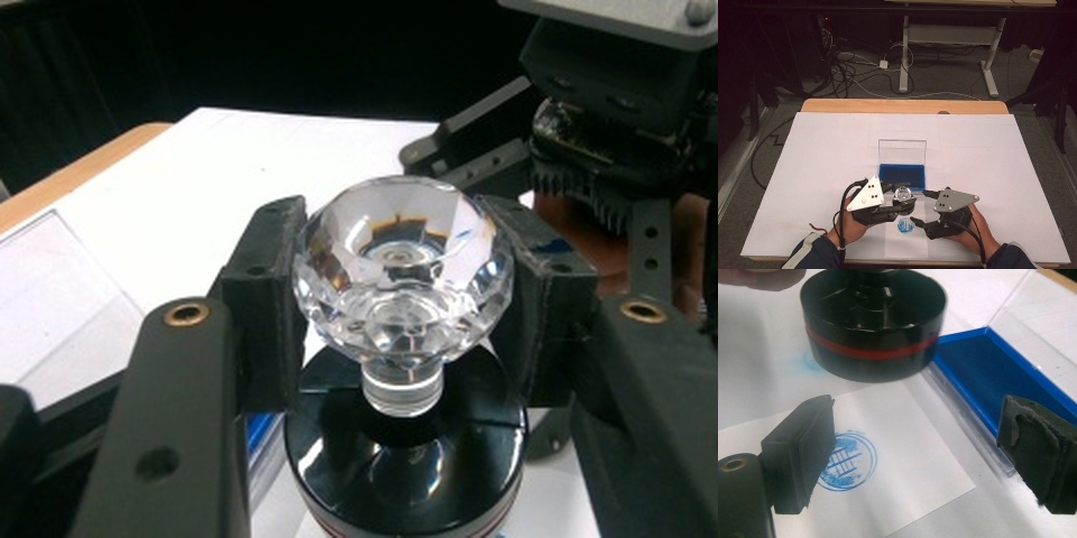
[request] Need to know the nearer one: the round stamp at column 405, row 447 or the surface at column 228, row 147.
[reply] the round stamp at column 405, row 447
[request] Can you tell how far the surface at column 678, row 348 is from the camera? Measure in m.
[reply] 0.063 m
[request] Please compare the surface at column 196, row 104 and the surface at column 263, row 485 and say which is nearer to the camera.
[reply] the surface at column 263, row 485
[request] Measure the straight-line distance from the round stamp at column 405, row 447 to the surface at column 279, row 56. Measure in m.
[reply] 1.122 m
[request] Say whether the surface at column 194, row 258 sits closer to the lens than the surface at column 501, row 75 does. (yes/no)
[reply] yes
